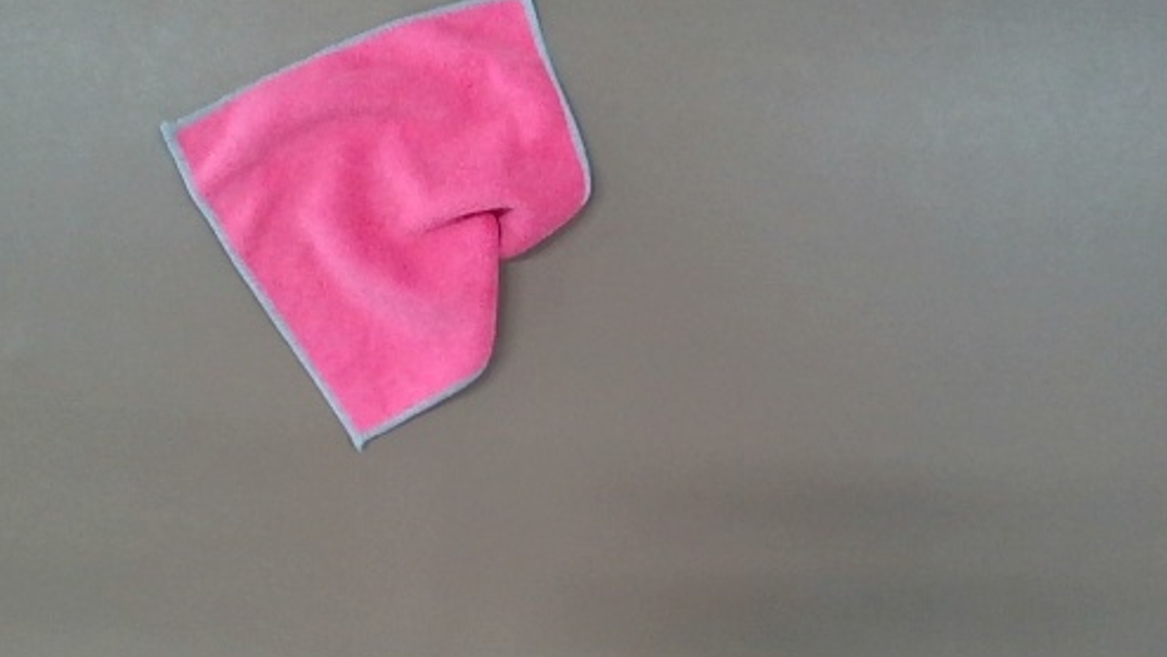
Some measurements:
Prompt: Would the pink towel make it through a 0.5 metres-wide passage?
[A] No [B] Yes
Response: [B] Yes

